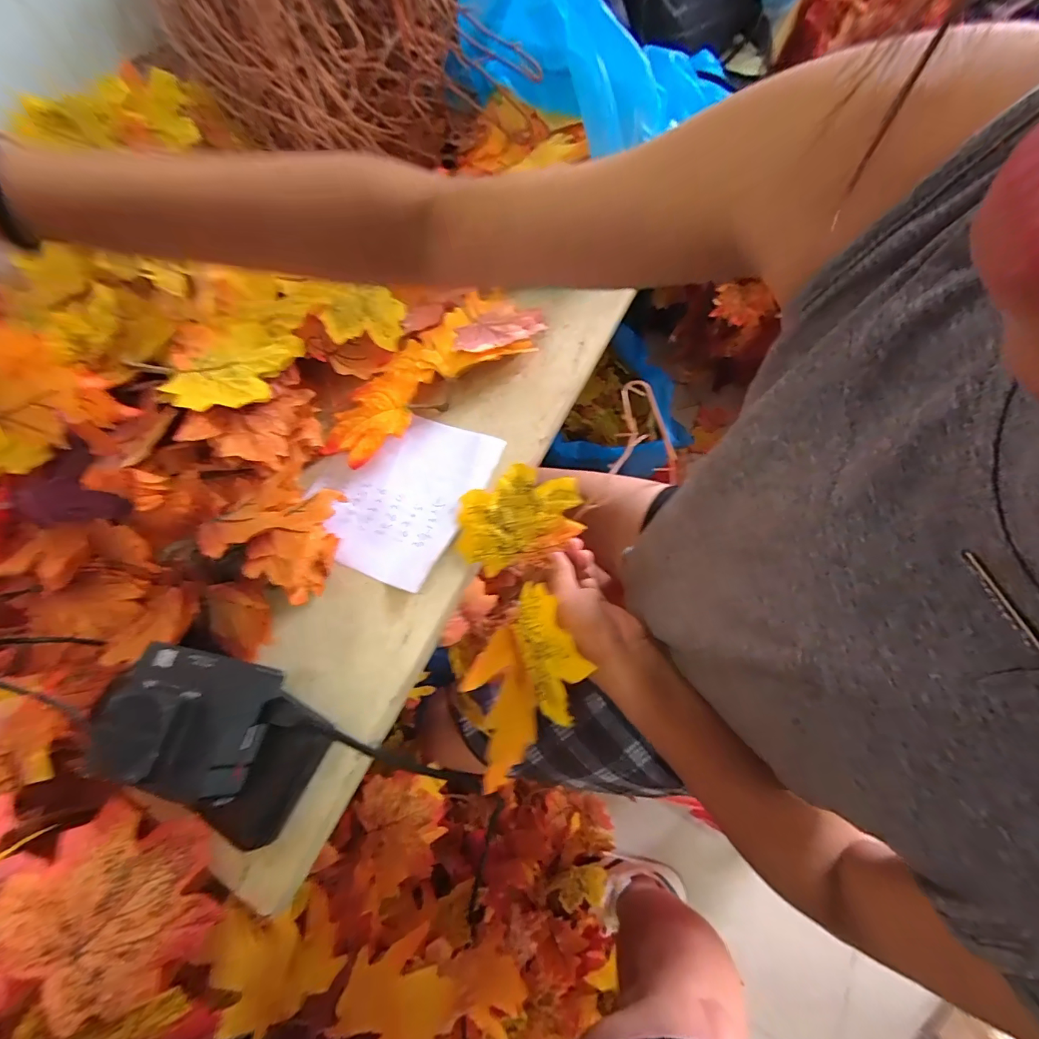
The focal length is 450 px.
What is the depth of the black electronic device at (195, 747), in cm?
26.3
